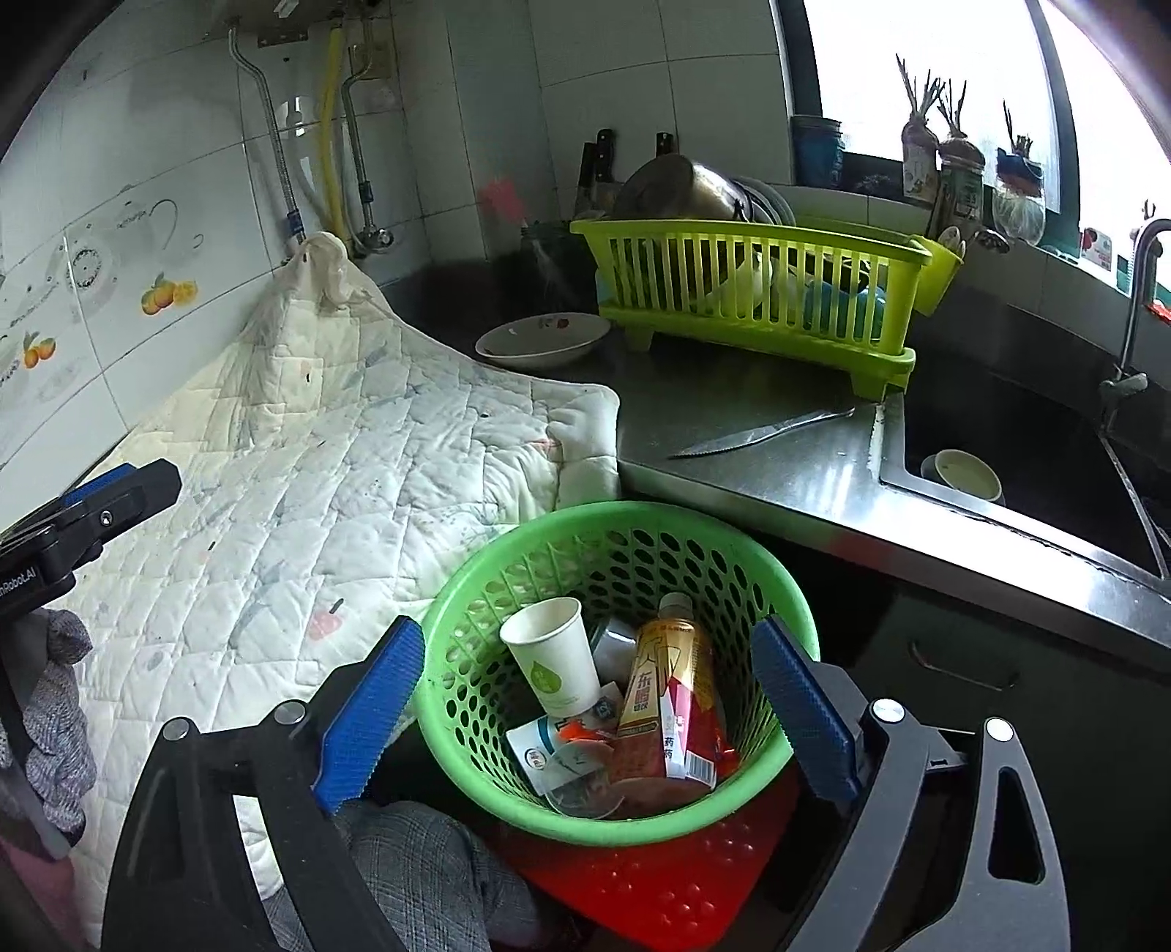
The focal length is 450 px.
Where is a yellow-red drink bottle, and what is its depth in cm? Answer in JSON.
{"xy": [664, 679], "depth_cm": 30.2}
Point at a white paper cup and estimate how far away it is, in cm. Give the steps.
Position in the image: (551, 654)
Opposite edges: (519, 667), (590, 650)
Apparent span = √((590 − 519)² + (667 − 650)²) = 73 px
Real span ≈ 5.7 cm
Depth = focal length × real span / apparent span = 450 × 5.7 / 73 = 35.1 cm
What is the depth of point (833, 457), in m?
0.352
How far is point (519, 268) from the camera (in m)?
0.736
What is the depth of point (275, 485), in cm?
41.1
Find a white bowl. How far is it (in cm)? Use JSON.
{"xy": [541, 338], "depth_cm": 62.9}
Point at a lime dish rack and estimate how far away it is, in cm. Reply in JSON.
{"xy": [754, 294], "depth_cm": 43.0}
